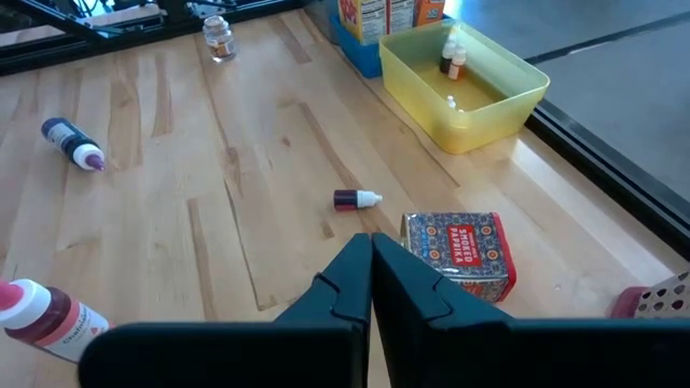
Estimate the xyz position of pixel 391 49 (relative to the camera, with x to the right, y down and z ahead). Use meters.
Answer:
(0.066, -0.195, 0.468)

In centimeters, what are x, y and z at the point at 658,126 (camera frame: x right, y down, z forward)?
(147.1, -31.6, 161.4)

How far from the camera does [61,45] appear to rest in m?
0.594

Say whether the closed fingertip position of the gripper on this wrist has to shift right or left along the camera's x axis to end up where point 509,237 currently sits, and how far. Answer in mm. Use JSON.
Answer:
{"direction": "right", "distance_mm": 148}

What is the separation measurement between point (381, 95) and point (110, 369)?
0.481m

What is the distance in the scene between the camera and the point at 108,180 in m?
0.409

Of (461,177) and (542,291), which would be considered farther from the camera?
(461,177)

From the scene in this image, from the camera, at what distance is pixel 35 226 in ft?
1.212

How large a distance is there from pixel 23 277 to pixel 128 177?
0.138 m

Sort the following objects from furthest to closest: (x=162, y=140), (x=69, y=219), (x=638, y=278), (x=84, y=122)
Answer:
(x=84, y=122)
(x=162, y=140)
(x=69, y=219)
(x=638, y=278)

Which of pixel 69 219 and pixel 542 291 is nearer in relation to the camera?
pixel 542 291

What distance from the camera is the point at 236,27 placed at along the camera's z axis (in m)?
0.644

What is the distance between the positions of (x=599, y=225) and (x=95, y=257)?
491 mm

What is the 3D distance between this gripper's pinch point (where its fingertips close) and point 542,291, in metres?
0.253

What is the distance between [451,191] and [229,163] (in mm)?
256

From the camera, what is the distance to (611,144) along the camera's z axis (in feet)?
5.059

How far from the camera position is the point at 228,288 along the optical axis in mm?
314

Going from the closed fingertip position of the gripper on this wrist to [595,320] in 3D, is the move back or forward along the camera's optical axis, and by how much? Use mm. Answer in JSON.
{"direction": "back", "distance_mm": 72}

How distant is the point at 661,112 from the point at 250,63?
2.033 meters

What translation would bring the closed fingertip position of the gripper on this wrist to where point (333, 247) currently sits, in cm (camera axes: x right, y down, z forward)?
(-1.9, 3.2, 22.5)

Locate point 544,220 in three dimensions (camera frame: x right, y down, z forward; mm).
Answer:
(198, 25, 341)

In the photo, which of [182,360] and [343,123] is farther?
[343,123]

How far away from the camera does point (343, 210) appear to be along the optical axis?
0.362 m

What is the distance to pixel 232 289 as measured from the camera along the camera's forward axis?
1.025ft

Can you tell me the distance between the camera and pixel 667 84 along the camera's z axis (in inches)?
71.25

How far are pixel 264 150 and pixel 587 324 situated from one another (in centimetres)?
41.5

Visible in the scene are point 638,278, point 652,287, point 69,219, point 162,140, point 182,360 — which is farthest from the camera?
point 162,140
